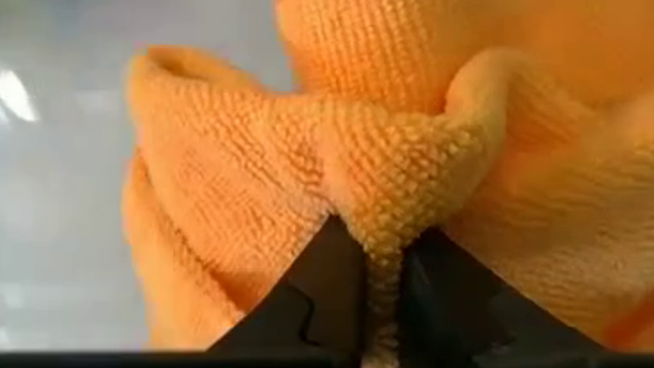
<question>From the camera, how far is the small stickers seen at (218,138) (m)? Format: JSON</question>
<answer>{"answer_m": null}</answer>
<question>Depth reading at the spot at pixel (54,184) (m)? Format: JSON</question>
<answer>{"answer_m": 0.317}</answer>
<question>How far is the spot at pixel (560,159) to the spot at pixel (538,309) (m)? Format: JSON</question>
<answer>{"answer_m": 0.053}</answer>
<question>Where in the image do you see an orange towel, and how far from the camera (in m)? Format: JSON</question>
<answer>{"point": [386, 192], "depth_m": 0.092}</answer>
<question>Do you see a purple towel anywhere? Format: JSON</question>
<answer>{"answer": false}</answer>
